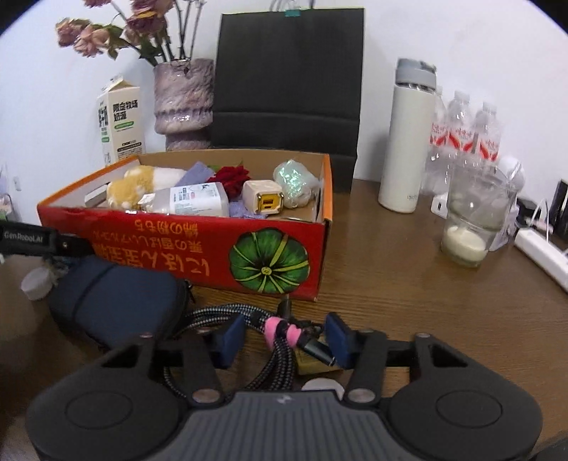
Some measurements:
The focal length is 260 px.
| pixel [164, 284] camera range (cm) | 15.3 |
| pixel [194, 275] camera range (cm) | 20.4 |
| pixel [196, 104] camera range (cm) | 40.8 |
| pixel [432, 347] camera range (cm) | 7.8 |
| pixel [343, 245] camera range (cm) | 28.5 |
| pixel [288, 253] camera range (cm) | 17.9 |
